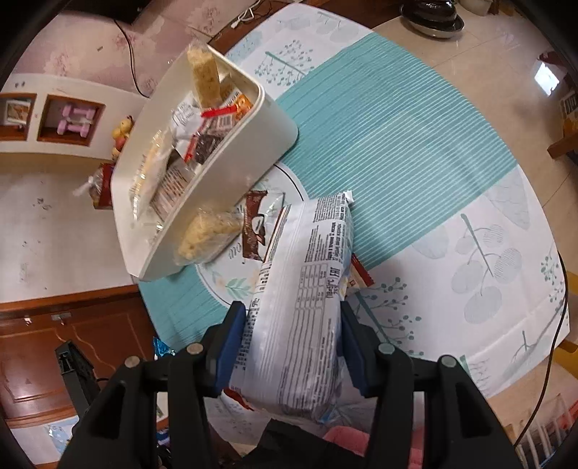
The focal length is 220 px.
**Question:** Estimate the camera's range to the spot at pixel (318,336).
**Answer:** Approximately 9.8 centimetres.

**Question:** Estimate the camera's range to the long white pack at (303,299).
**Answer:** Approximately 11.5 centimetres.

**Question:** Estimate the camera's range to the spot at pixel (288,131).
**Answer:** Approximately 19.8 centimetres.

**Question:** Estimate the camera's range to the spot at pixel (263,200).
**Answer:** Approximately 23.7 centimetres.

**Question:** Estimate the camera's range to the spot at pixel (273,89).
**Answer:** Approximately 22.5 centimetres.

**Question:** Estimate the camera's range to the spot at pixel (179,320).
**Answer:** Approximately 34.1 centimetres.

